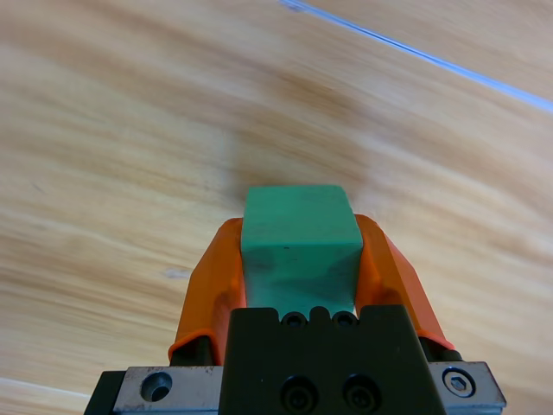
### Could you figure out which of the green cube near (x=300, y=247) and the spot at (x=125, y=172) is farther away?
the spot at (x=125, y=172)

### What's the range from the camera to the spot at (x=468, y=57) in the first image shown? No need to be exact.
approximately 124 mm

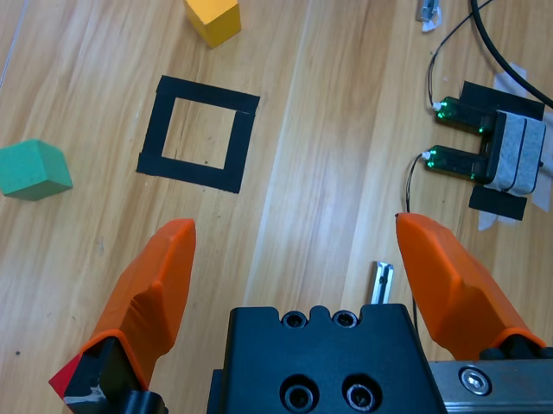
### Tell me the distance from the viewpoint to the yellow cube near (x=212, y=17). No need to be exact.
approximately 309 mm

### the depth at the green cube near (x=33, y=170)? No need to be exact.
approximately 288 mm

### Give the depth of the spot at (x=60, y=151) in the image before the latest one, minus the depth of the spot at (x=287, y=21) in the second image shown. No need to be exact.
-203 mm

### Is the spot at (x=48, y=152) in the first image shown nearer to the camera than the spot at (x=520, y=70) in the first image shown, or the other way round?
the spot at (x=520, y=70) in the first image shown

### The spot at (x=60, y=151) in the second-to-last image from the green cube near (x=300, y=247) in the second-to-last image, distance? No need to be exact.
approximately 115 mm

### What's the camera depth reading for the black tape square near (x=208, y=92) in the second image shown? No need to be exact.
approximately 342 mm

